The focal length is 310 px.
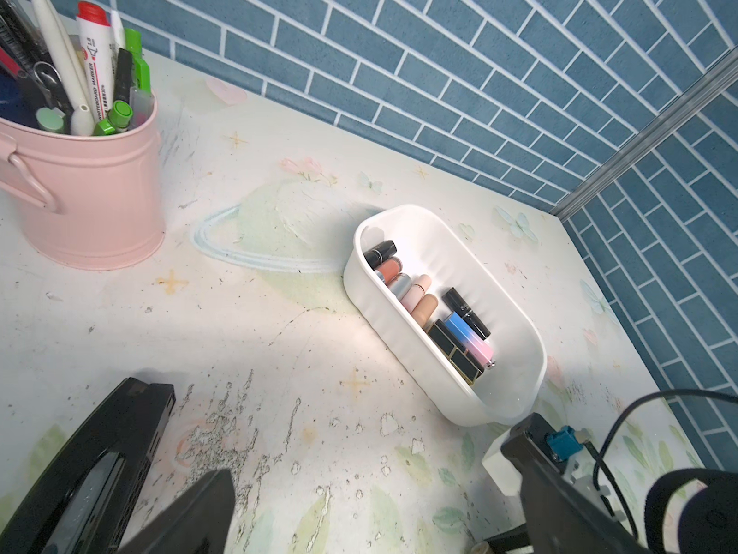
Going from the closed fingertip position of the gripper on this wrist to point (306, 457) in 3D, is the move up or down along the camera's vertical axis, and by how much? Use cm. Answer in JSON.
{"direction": "down", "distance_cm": 8.3}

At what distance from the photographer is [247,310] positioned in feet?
0.964

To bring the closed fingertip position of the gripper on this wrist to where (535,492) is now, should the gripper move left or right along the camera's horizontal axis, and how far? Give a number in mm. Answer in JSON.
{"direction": "right", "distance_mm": 43}

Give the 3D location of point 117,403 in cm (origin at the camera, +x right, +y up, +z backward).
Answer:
(-15.8, -7.5, -19.5)

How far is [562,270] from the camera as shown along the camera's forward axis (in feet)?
2.169

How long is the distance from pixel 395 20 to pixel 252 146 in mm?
272

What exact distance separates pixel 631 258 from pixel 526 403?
0.592 metres

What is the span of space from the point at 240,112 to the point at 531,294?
53.7 cm

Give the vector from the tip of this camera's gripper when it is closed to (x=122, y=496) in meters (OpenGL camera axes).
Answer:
(-0.143, -0.061, -0.081)

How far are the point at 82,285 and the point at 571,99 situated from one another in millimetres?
772

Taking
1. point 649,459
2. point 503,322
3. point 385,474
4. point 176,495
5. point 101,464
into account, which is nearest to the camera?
point 101,464

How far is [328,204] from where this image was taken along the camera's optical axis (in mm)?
427

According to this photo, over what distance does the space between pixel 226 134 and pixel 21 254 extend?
24.0 cm

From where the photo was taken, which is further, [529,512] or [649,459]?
[649,459]

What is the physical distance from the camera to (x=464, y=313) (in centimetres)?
40.3

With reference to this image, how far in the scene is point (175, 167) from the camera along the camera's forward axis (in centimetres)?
34.4

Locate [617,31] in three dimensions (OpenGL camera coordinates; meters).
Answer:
(0.404, 0.370, -0.517)

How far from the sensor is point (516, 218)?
694 mm

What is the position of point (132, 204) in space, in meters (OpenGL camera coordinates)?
(-0.171, 0.049, -0.232)

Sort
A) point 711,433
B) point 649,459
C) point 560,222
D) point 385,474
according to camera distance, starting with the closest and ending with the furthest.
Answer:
point 385,474, point 649,459, point 711,433, point 560,222

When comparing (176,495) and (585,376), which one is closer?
(176,495)

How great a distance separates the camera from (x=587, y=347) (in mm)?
539

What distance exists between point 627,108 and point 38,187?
0.879 m

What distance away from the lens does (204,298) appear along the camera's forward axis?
0.925 ft

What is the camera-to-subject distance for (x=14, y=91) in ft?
0.628

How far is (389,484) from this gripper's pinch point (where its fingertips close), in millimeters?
207

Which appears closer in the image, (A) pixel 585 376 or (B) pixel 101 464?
(B) pixel 101 464
